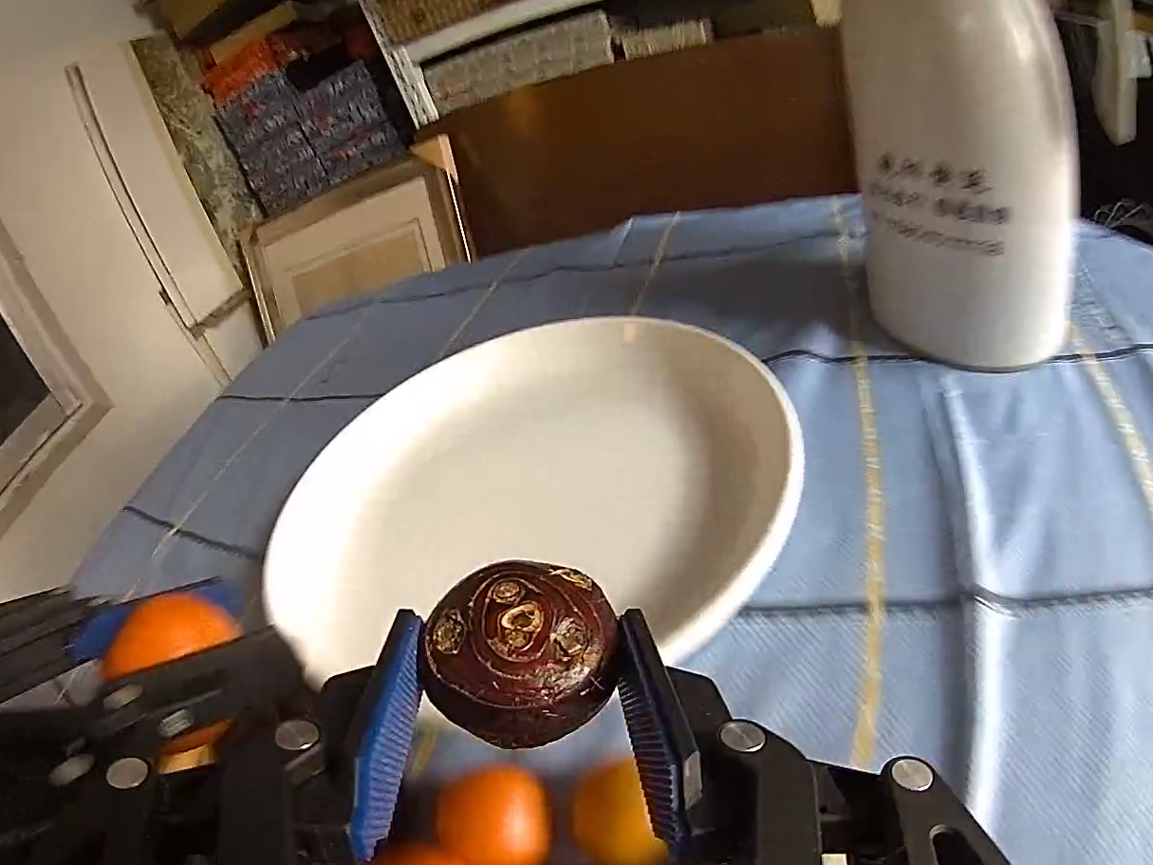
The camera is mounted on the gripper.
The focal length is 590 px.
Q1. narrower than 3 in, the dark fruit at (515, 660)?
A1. Yes

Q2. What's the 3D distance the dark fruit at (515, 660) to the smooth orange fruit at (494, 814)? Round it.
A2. 3 in

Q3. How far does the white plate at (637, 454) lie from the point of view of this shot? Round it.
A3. 11 in

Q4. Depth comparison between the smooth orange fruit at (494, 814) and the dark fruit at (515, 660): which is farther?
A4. The smooth orange fruit

